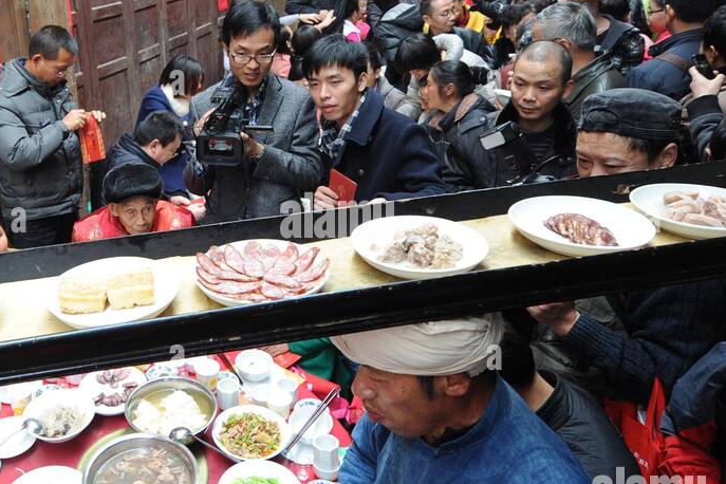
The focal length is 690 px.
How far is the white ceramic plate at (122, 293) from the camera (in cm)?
179.6
